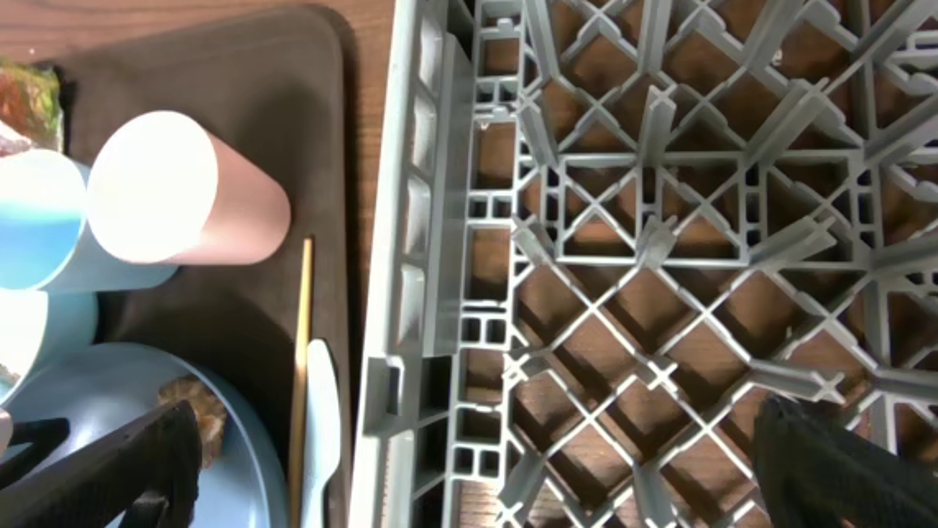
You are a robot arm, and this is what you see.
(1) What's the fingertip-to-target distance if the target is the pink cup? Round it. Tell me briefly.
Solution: From the fingertips, the distance to the pink cup comes to 0.21 meters.
